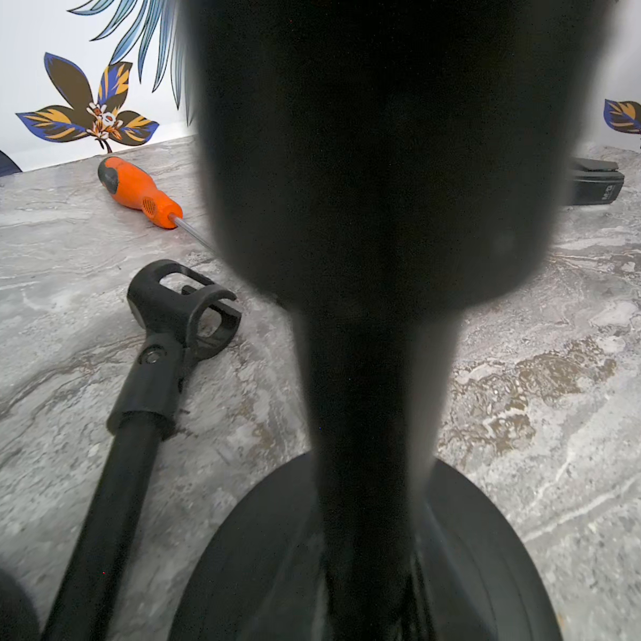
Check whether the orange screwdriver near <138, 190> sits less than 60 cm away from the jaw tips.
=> Yep.
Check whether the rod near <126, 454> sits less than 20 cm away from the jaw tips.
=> Yep.
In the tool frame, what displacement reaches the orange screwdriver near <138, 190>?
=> 18.7 cm left, then 3.3 cm up, then 23.3 cm forward.
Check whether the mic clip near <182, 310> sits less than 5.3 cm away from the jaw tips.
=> Nope.
